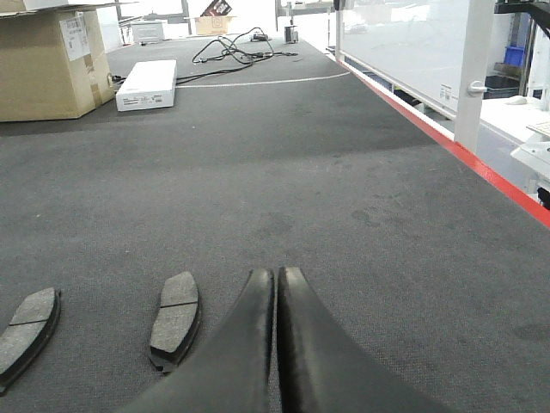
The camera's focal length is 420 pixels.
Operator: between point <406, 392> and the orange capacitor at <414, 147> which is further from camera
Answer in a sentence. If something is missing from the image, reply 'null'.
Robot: null
